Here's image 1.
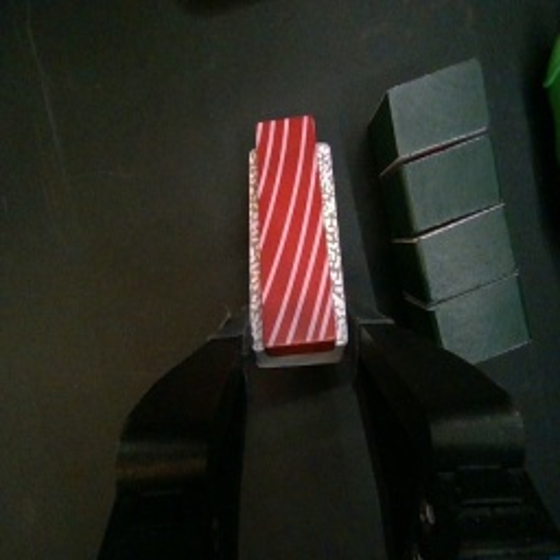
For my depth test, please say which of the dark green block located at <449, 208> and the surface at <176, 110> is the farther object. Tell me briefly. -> The surface at <176, 110> is further away.
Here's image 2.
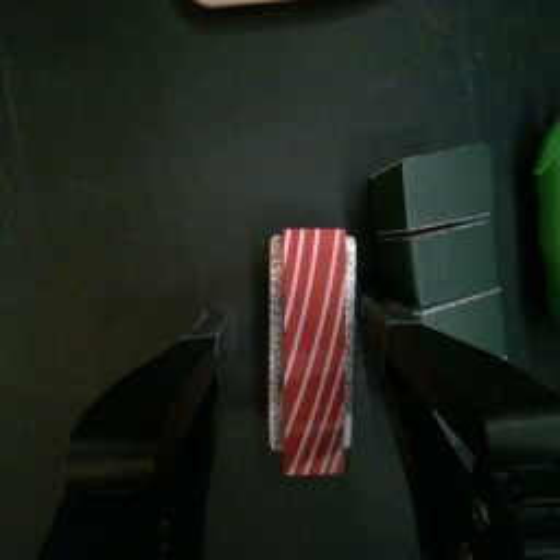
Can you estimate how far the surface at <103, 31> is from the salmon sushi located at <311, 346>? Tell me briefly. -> About 6.0 inches.
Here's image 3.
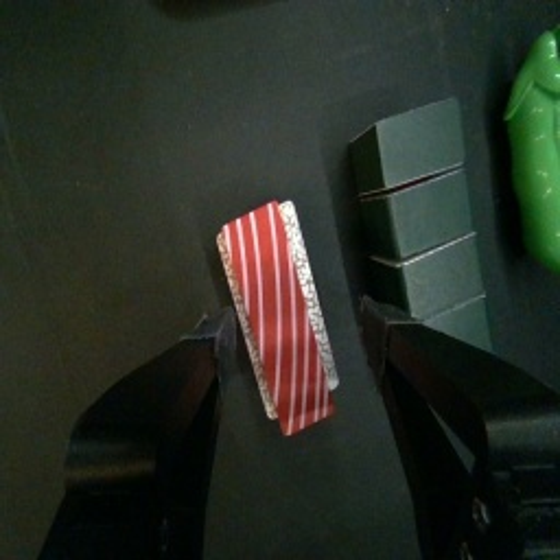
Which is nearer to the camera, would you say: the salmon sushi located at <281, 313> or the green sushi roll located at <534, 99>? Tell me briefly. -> The salmon sushi, it seems.
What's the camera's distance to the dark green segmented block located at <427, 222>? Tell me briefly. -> I'd say 6.0 inches.
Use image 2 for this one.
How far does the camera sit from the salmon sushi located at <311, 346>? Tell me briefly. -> About 5.3 inches.
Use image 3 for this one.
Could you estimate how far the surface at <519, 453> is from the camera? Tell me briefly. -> Estimated at 2.8 inches.
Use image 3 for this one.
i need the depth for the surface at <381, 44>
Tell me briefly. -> Depth: 7.4 inches.
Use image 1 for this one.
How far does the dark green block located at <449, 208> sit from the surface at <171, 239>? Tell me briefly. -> Around 5.4 inches, point to point.
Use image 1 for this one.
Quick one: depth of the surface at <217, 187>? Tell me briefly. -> 7.3 inches or so.
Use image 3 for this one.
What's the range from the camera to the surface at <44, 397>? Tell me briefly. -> The camera is 6.9 inches from the surface at <44, 397>.
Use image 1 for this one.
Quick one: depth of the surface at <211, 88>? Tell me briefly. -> 7.3 inches.
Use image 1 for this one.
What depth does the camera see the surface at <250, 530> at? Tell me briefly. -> 7.4 inches or so.
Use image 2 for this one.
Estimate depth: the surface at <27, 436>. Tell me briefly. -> The camera is 6.5 inches from the surface at <27, 436>.
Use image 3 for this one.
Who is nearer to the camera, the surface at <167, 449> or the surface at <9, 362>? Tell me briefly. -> The surface at <167, 449> is nearer the lens.
